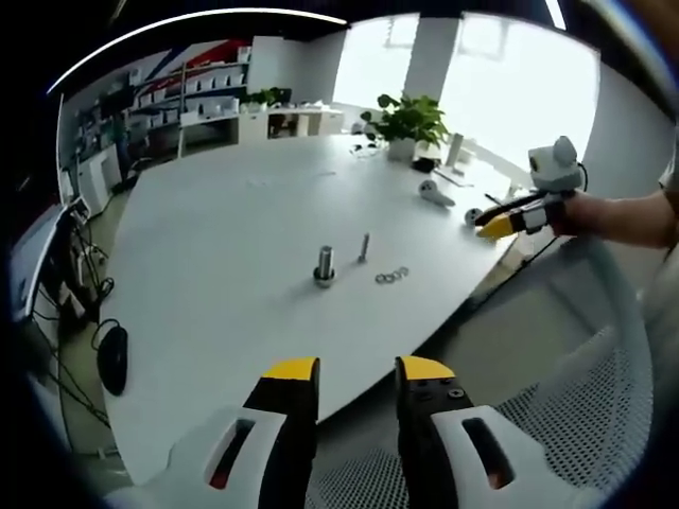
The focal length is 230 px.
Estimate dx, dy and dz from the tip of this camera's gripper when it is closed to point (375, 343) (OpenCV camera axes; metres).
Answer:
(0.030, 0.064, 0.169)

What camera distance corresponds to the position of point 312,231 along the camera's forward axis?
458 millimetres

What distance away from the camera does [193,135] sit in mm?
3172

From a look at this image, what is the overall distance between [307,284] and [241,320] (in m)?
0.120

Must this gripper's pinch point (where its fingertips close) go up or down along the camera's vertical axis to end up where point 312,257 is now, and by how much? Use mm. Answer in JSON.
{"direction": "up", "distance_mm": 55}

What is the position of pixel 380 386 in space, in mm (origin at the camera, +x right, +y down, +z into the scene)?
(32, 161, 252)

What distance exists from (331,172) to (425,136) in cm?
51.1

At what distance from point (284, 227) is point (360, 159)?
0.609m

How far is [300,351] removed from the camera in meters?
0.266

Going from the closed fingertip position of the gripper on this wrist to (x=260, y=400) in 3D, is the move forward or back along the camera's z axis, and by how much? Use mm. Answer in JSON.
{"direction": "back", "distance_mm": 57}

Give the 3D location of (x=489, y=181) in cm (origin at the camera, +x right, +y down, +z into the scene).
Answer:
(84.3, -48.7, 116.6)

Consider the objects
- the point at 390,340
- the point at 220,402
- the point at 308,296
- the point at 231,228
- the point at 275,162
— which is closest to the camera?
the point at 220,402

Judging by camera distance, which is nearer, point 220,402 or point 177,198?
point 220,402

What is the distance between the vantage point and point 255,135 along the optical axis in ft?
7.736

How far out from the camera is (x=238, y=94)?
3.315 meters

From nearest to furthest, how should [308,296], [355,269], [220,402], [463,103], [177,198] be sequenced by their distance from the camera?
[220,402]
[308,296]
[355,269]
[177,198]
[463,103]

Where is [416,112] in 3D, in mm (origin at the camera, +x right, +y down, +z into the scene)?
(270, -645, 809)

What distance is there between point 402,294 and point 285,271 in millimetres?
199

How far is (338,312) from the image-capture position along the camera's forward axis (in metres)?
0.322

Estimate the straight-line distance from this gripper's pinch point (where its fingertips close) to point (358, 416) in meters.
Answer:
0.165

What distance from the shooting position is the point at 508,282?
31.0cm

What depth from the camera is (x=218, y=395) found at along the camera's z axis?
0.642 feet

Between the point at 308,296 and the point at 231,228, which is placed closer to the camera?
the point at 308,296

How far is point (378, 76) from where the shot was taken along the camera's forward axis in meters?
2.681

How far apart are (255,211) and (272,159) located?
16.42 inches

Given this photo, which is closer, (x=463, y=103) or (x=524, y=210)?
(x=524, y=210)

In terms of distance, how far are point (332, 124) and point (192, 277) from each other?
3479 mm
